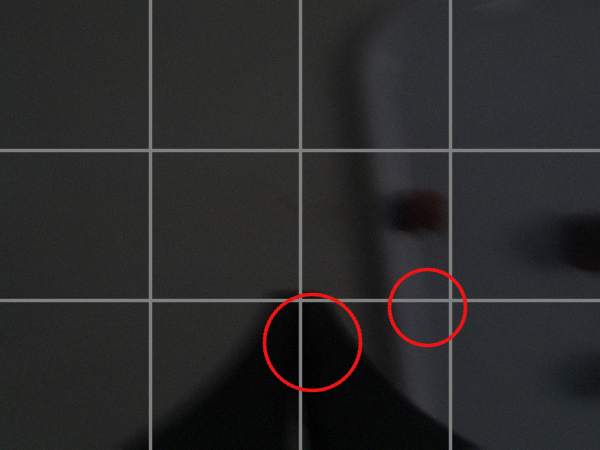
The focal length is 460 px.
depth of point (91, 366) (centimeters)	27.3
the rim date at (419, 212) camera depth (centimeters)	22.9
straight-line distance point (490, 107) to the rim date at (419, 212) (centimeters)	6.9
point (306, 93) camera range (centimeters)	25.5
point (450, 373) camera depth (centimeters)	25.1
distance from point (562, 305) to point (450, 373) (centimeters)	6.8
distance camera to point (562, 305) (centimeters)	24.2
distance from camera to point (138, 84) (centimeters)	26.6
